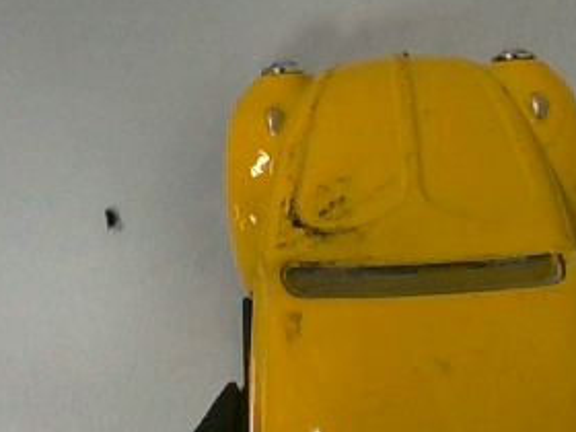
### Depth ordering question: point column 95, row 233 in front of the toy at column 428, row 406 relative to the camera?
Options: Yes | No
No

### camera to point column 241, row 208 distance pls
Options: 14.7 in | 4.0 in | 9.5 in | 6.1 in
4.0 in

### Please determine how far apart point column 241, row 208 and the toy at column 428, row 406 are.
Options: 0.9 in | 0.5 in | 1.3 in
1.3 in

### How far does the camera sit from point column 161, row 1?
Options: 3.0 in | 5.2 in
5.2 in

